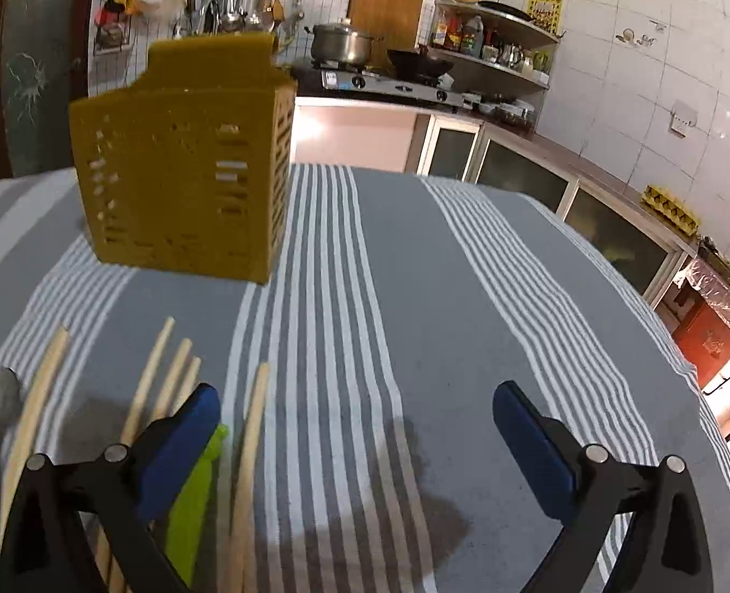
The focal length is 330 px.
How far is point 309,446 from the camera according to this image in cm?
13.9

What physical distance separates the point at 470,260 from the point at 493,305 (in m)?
0.06

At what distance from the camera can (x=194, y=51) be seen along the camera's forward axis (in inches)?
6.60

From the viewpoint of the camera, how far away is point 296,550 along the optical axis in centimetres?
10.1

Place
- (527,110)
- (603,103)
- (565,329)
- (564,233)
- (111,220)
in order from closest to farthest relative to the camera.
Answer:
1. (111,220)
2. (565,329)
3. (564,233)
4. (603,103)
5. (527,110)

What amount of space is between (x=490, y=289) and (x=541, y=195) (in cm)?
123.6

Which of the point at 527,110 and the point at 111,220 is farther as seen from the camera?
the point at 527,110

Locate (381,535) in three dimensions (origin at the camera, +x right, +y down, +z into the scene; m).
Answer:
(0.008, 0.100, 0.112)

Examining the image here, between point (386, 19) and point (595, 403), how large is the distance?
6.031 ft

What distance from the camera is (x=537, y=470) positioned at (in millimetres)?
73

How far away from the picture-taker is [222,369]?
0.16m

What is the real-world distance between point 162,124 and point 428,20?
195.7 cm

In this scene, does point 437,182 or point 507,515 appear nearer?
point 507,515

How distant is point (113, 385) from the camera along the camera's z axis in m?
0.13

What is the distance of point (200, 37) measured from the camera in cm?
16.6

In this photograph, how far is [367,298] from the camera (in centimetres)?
22.1

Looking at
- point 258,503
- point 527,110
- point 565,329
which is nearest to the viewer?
point 258,503

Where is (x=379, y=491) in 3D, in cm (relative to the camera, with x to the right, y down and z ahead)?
(0.7, 8.6, 12.8)

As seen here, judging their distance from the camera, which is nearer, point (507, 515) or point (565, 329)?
point (507, 515)

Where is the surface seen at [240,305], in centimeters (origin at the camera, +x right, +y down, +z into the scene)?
(-7.7, 0.6, 19.6)

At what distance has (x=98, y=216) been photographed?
6.87 inches

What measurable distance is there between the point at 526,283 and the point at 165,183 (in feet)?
0.94

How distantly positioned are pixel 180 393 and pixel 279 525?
0.08 metres
